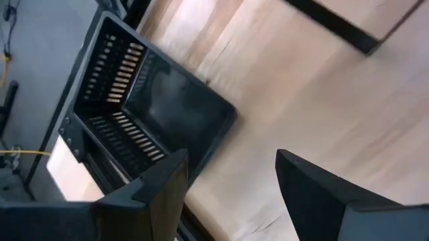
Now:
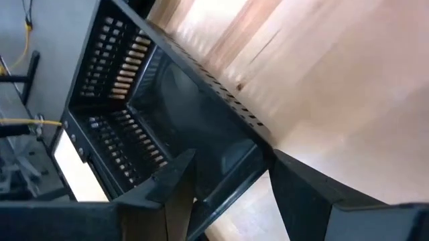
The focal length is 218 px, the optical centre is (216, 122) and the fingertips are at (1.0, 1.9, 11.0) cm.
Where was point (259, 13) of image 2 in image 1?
[217, 26]
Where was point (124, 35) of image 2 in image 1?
[120, 47]
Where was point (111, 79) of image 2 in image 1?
[109, 86]
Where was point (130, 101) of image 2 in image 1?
[124, 104]
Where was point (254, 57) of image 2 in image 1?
[216, 58]
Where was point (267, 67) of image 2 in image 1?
[226, 65]
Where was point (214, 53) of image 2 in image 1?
[188, 56]
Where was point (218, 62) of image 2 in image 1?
[191, 63]
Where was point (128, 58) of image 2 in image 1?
[122, 67]
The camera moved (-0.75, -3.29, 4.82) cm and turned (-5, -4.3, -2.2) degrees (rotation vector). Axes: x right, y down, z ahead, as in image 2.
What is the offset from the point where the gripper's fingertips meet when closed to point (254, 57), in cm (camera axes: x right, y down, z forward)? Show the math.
In image 1: (216, 58)
Lens distortion: small
With the camera's turn undone = (216, 58) rotated by (5, 4.3, 2.2) degrees = (236, 37)
Shift in y = 37 - 57 = -20 px
Pixels from centre = 37 - 122 = -85 px
Depth = (focal length * move down - pixels from centre * move ahead) / shift = (218 * (-3.29) - (-85) * 4.82) / (-20) = (-717.22 - (-409.7)) / (-20) = -307.52 / (-20) = 15.4 cm
Right of the camera = (x - centre x) * depth / focal length = (254 - 216) * 15.4 / 218 = 2.7 cm
Down from the camera = (y - centre y) * depth / focal length = (57 - 122) * 15.4 / 218 = -4.6 cm
From the fingertips = (right, down, depth) - fingertips = (2.7, -4.6, 15.4) - (1.0, 1.9, 11.0) = (1.7, -6.5, 4.4) cm
Between the fingers? no
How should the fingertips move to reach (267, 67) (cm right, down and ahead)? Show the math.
In image 1: (226, 65)
Lens distortion: small
With the camera's turn undone = (226, 65) rotated by (5, 4.3, 2.2) degrees = (246, 44)
Shift in y = 44 - 67 = -23 px
Pixels from centre = 44 - 122 = -78 px
Depth = (focal length * move down - pixels from centre * move ahead) / shift = (218 * (-3.29) - (-78) * 4.82) / (-23) = (-717.22 - (-375.96)) / (-23) = -341.26 / (-23) = 14.8 cm
Right of the camera = (x - centre x) * depth / focal length = (267 - 216) * 14.8 / 218 = 3.5 cm
Down from the camera = (y - centre y) * depth / focal length = (67 - 122) * 14.8 / 218 = -3.7 cm
From the fingertips = (right, down, depth) - fingertips = (3.5, -3.7, 14.8) - (1.0, 1.9, 11.0) = (2.5, -5.6, 3.8) cm
Between the fingers? no
